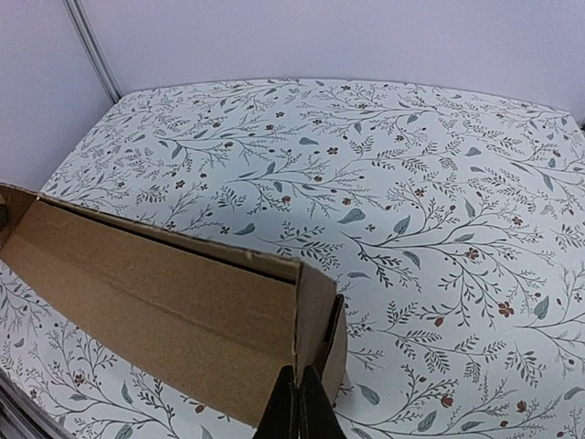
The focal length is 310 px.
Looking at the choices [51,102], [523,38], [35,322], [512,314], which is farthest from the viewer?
[51,102]

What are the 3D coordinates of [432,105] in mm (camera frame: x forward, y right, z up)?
(495, 248, 200)

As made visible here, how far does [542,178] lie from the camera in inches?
14.20

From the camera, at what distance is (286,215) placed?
0.386 m

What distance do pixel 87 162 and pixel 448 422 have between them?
734mm

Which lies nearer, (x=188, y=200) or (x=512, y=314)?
(x=512, y=314)

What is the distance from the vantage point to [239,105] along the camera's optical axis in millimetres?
572

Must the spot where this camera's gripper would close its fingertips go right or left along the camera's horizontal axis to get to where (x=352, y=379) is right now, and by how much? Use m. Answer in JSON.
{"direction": "right", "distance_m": 0.052}

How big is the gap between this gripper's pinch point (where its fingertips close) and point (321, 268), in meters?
0.243

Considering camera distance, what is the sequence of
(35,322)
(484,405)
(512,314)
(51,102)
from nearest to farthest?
(484,405), (512,314), (35,322), (51,102)

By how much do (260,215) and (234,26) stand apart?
1.395ft

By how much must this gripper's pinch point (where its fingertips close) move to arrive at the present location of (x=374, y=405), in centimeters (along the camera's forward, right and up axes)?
(14.4, 7.1, -11.5)

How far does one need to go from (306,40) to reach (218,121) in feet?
0.771

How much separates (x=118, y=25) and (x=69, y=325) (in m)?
0.678

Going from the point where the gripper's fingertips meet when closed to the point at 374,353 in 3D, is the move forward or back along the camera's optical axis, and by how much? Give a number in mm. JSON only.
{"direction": "forward", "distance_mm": 175}

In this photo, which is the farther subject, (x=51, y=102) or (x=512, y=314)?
(x=51, y=102)

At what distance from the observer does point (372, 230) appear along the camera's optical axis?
1.160 ft

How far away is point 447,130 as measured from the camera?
0.449 m

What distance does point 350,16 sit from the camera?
48.0cm

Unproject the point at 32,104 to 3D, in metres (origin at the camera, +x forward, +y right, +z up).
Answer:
(0.510, -0.603, 0.260)

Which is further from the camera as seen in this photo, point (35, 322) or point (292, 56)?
point (292, 56)

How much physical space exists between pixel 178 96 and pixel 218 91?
0.103 metres

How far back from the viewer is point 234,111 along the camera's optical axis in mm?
563

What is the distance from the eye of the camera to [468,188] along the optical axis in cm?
37.1

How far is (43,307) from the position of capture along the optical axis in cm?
34.5

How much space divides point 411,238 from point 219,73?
0.559 metres

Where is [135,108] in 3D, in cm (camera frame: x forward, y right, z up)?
(66.5, -38.6, 26.7)
